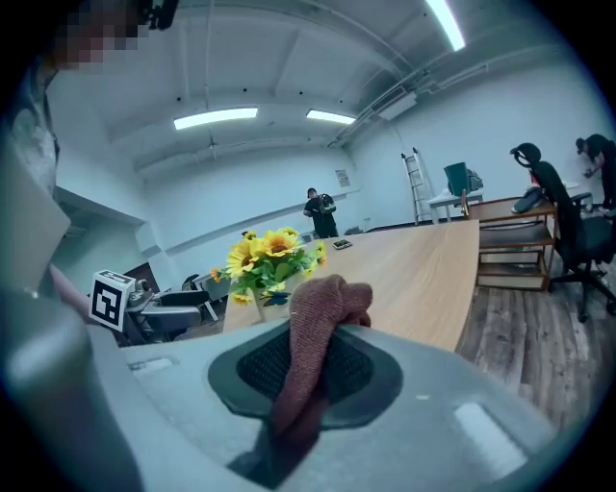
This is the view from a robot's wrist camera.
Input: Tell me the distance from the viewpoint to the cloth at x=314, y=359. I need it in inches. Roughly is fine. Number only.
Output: 3
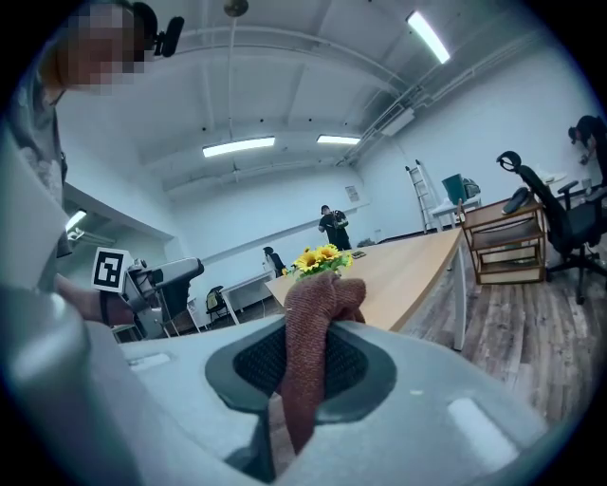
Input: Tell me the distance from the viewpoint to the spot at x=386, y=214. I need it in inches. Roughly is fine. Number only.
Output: 175
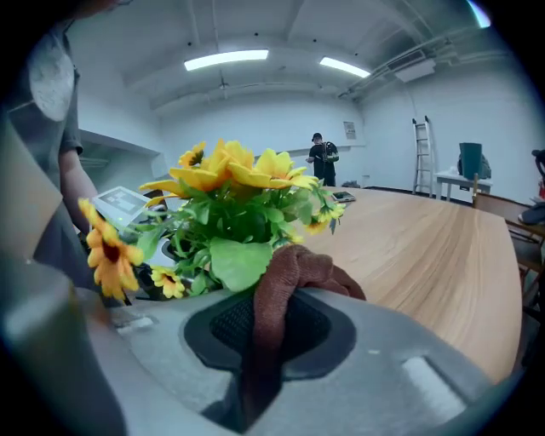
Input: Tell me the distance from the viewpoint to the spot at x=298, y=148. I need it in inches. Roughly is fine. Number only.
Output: 121
